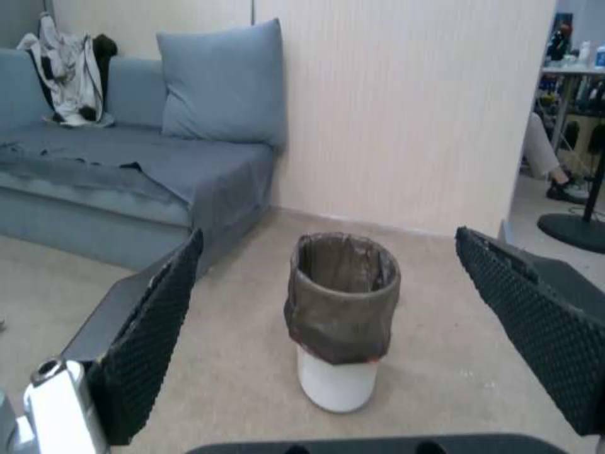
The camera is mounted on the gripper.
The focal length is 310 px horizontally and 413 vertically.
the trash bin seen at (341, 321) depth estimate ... 0.632 meters
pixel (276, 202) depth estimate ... 1.791 meters
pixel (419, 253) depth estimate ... 1.443 meters
